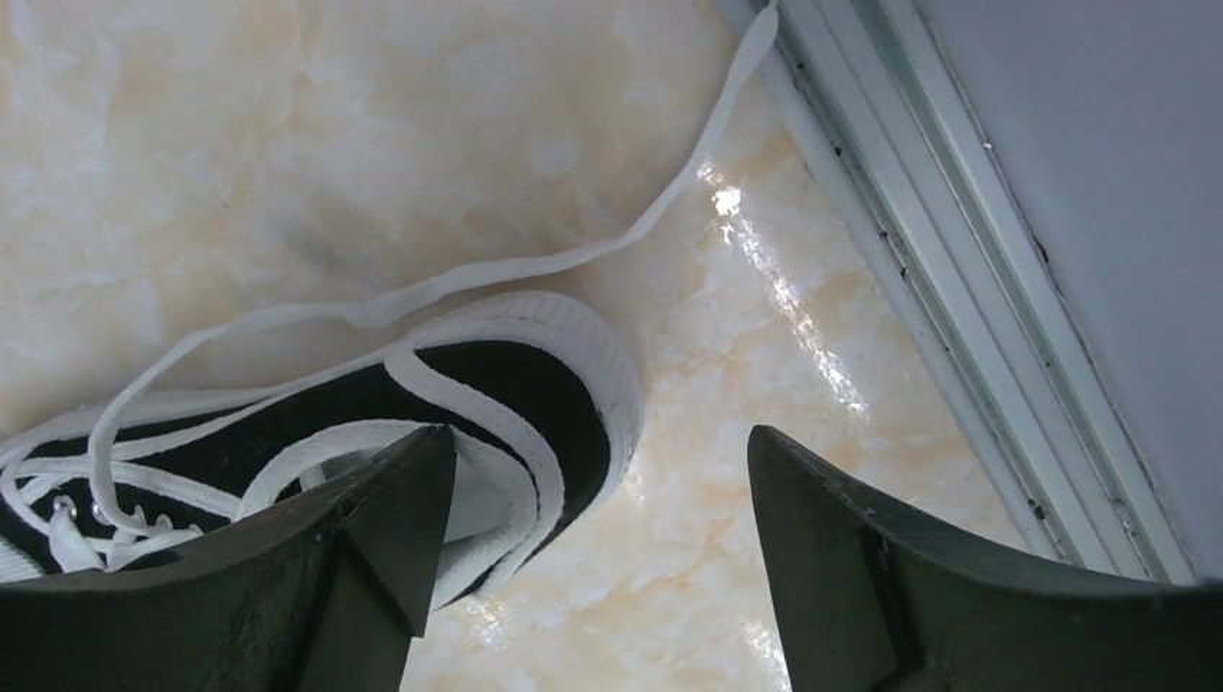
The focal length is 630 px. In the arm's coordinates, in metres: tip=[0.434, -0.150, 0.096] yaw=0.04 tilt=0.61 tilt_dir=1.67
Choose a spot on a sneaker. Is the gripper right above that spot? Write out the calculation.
Sneaker: pixel (511, 371)
Spot straight below the gripper: (599, 401)
Offset right in the image ~ -0.023 m
Offset up in the image ~ 0.010 m
Image right, in the arm's axes = (cos(yaw), sin(yaw)) = (cos(0.04), sin(0.04)) = (0.999, 0.040)
Image up, in the arm's axes = (-sin(yaw), cos(yaw)) = (-0.040, 0.999)
Move = offset right * image right + offset up * image up = -0.023 * (0.999, 0.040) + 0.010 * (-0.040, 0.999) = (-0.023, 0.009) m
New position = tip + move = (0.434, -0.150) + (-0.023, 0.009) = (0.411, -0.141) m
Length of the move = sqrt((-0.023)**2 + 0.009**2) = 0.025 m
Lined up (within 0.02 m)? 0.025 >= 0.02, so no
